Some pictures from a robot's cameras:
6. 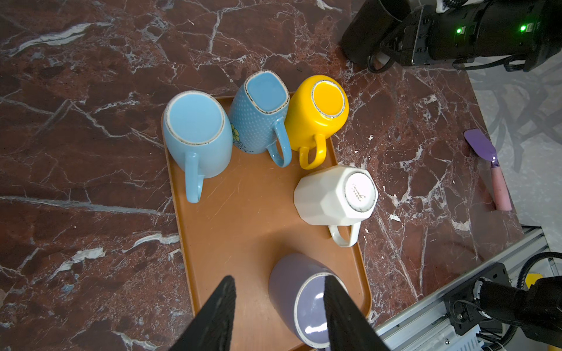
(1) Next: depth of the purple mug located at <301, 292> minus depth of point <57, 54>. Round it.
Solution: around -4 cm
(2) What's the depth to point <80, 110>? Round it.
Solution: around 26 cm
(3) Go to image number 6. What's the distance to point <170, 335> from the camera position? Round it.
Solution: around 25 cm
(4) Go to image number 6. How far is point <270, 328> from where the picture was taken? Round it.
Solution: around 29 cm
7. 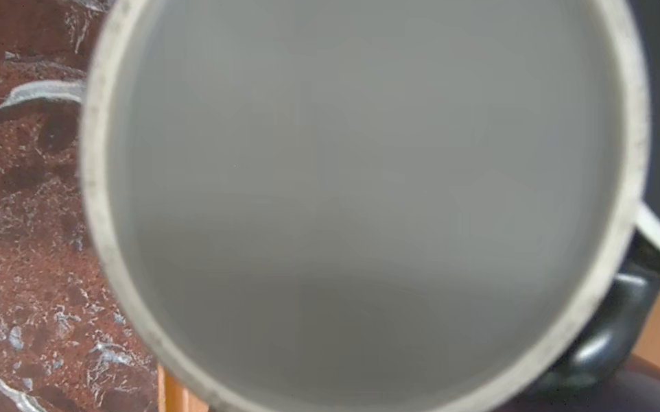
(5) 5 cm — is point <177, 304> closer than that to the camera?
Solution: no
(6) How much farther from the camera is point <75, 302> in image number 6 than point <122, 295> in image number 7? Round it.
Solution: 17 cm
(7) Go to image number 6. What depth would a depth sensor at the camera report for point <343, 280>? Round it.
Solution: around 33 cm
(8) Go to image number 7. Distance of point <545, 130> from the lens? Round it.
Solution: around 7 cm
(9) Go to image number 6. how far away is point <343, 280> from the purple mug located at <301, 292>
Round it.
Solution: around 14 cm
